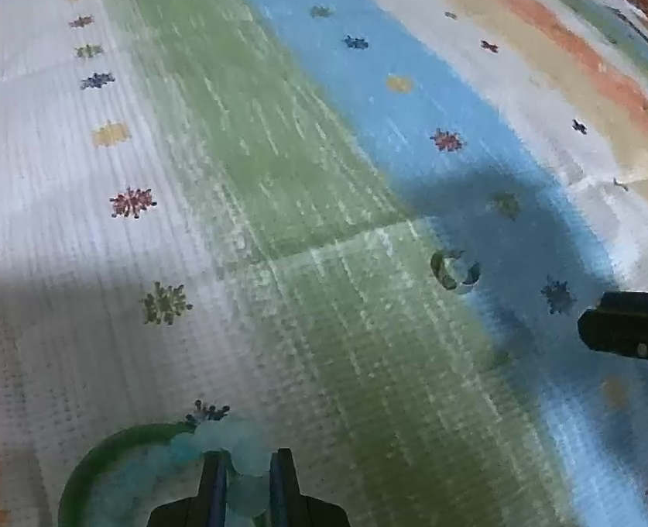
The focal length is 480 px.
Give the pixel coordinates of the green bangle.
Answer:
[76,499]

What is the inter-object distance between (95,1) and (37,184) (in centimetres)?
24.3

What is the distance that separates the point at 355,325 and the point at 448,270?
0.060 m

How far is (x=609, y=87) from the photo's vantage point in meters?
0.423

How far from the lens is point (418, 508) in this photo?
16.0cm

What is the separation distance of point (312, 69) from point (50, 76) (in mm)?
180

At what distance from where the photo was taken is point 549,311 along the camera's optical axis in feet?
0.744

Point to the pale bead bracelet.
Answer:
(238,441)

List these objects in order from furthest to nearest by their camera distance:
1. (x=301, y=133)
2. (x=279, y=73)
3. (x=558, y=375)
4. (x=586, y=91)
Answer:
1. (x=586, y=91)
2. (x=279, y=73)
3. (x=301, y=133)
4. (x=558, y=375)

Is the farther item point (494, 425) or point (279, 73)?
point (279, 73)

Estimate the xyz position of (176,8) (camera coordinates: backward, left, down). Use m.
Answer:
(-0.348, 0.111, -0.221)

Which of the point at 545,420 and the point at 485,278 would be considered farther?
the point at 485,278

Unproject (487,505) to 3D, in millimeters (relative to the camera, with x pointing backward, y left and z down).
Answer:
(-164, -69, 91)

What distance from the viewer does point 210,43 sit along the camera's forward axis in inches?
12.45

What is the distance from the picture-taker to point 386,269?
22.1 cm

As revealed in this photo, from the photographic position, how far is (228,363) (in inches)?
7.09

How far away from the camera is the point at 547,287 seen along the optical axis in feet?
0.771

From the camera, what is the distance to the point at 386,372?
0.190 meters

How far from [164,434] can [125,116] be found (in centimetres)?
19.0
